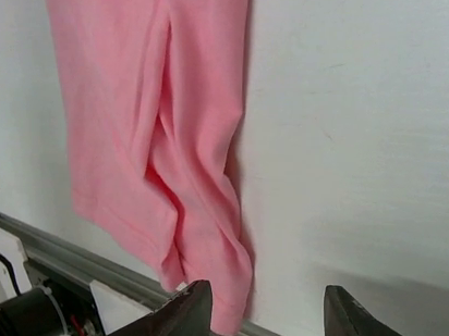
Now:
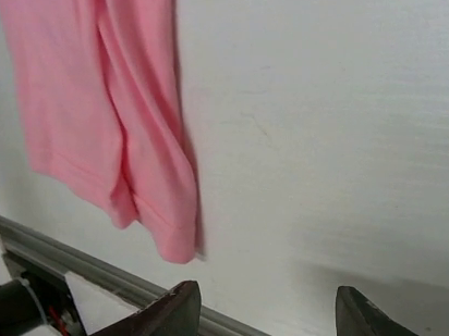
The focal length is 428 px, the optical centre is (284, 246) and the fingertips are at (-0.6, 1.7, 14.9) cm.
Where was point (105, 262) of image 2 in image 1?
[132, 271]
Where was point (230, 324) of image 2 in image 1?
out of view
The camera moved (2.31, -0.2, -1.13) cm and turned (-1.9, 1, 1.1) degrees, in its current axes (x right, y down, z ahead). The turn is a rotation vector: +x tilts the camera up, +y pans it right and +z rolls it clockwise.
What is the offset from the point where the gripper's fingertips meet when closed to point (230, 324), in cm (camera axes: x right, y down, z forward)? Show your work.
Same point in image 1: out of view, so can't triangulate
Depth by eye: about 27.2 cm
Right of the camera = (x - centre x) * depth / focal length = (230 - 284) * 27.2 / 428 = -3.4 cm
Down from the camera = (y - centre y) * depth / focal length = (324 - 246) * 27.2 / 428 = 5.0 cm
Offset = (right, down, depth) - fingertips = (-3.4, 5.0, 27.2) - (-0.6, 1.7, 14.9) = (-2.8, 3.3, 12.3) cm
If I closed now, would that point be between the fingertips? no
